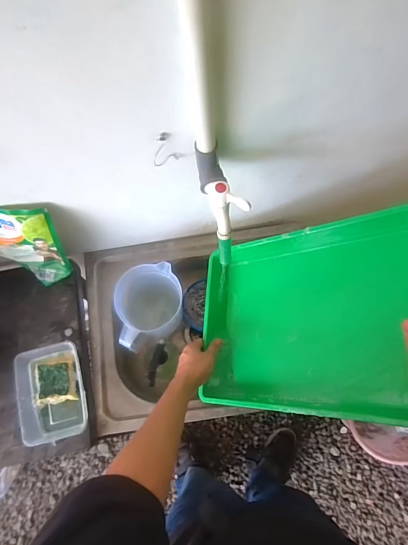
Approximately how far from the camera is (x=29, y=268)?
737 mm

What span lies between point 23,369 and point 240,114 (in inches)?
22.93

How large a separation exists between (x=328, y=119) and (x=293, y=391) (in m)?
0.429

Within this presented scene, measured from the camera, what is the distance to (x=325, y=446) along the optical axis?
1.263 metres

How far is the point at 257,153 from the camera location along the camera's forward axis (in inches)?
22.56

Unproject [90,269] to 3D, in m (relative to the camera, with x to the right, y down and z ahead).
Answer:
(-0.255, -0.005, 0.821)

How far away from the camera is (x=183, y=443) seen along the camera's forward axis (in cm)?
122.7

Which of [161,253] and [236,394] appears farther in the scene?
[161,253]

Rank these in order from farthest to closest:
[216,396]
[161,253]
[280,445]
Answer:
[280,445]
[161,253]
[216,396]

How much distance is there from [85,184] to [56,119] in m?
0.154

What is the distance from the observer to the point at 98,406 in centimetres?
72.5

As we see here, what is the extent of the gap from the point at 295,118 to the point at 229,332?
1.312ft

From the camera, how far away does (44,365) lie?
68.5 cm

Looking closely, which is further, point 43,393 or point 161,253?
point 161,253

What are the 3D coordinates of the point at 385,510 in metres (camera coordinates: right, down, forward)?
(0.653, 0.858, 1.209)

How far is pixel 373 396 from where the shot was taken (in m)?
0.520

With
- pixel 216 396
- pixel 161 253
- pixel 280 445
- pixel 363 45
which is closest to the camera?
pixel 363 45

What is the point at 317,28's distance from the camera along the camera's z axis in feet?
1.285

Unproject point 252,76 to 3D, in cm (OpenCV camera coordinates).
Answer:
(5.5, -21.9, 42.5)

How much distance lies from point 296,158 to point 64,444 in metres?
0.673

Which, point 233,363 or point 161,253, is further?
point 161,253

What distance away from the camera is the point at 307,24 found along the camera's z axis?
38.5 cm

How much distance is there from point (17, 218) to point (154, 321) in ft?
1.212
